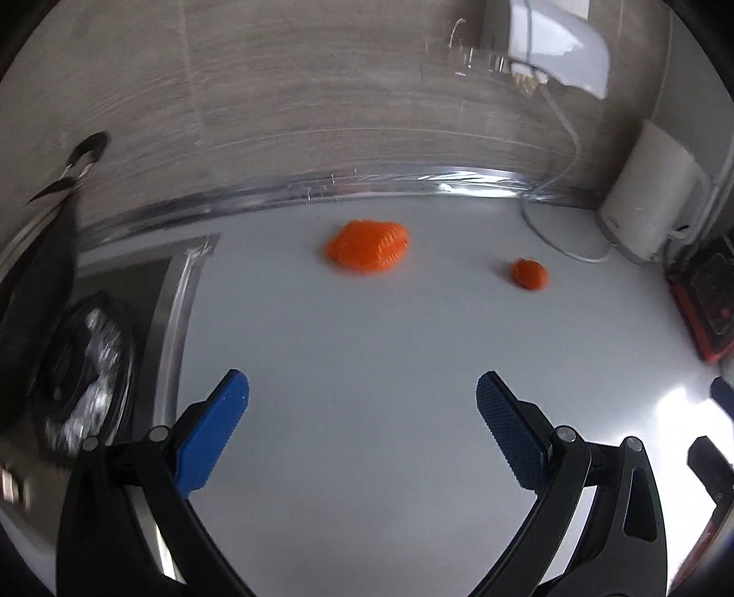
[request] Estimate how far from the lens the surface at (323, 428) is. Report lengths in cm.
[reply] 19.1 cm
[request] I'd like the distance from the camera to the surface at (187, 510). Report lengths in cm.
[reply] 3.9 cm
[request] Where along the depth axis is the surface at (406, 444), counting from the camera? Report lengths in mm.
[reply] 185 mm
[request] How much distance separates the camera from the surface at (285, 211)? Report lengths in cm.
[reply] 33.9 cm
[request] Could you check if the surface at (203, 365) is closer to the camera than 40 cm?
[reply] Yep
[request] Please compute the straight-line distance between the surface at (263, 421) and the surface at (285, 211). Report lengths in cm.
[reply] 25.4 cm
